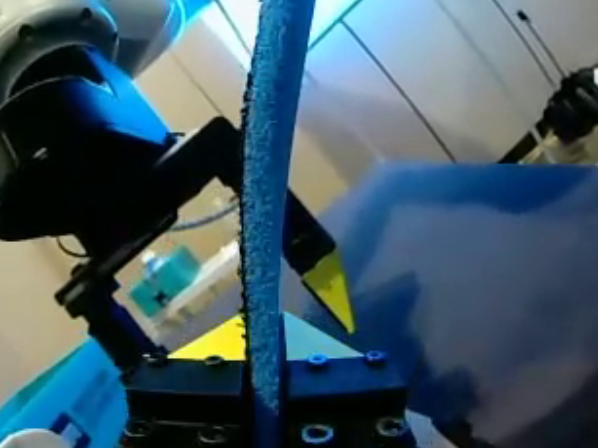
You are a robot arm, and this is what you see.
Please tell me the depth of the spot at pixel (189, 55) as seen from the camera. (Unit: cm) 206.3 centimetres
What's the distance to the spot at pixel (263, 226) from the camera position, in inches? 2.8 inches
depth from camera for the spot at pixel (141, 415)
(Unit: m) 0.076 metres
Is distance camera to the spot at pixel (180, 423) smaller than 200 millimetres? yes
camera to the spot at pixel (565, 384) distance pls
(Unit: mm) 174 millimetres
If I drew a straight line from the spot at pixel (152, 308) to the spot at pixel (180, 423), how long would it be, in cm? 191.3 centimetres
